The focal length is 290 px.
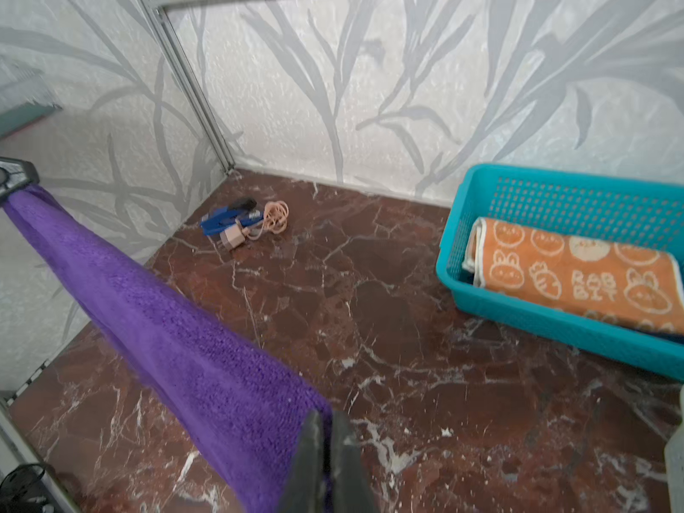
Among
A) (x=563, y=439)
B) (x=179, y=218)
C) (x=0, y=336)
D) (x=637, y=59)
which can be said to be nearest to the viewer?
(x=563, y=439)

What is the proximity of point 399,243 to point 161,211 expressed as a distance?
63.4cm

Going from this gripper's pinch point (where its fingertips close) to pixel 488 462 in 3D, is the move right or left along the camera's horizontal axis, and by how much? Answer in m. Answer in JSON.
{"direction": "right", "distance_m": 0.186}

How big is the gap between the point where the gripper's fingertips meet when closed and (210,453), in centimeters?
6.5

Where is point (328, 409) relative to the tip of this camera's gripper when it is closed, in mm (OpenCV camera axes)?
(3, -2, 5)

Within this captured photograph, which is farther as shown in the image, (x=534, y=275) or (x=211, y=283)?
(x=211, y=283)

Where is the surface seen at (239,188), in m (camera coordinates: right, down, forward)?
(-0.287, -0.177, 0.785)

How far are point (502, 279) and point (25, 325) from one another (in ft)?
2.99

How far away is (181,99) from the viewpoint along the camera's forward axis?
730 millimetres

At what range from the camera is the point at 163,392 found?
0.14 metres

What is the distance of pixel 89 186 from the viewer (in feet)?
1.96

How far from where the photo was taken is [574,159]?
50.7 centimetres

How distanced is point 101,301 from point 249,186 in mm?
668

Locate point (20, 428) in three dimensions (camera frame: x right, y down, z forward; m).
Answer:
(-0.564, 0.282, 0.464)

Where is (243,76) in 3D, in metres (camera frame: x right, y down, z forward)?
(-0.234, -0.394, 0.665)

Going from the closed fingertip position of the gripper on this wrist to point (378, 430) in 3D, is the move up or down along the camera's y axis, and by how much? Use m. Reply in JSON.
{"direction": "down", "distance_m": 0.173}

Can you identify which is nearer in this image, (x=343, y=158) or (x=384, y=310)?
(x=384, y=310)

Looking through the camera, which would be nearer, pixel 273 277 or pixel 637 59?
pixel 637 59

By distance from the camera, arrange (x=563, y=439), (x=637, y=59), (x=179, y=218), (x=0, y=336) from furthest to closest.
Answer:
(x=179, y=218), (x=0, y=336), (x=637, y=59), (x=563, y=439)

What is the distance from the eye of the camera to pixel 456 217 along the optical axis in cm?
46.9

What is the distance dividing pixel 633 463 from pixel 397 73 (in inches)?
23.69

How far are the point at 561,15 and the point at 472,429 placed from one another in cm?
51.5

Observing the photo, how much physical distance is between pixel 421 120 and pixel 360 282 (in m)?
0.31

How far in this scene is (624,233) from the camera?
1.621 ft

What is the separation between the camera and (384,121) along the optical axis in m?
0.60

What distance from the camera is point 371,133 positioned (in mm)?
633

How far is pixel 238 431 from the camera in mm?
111
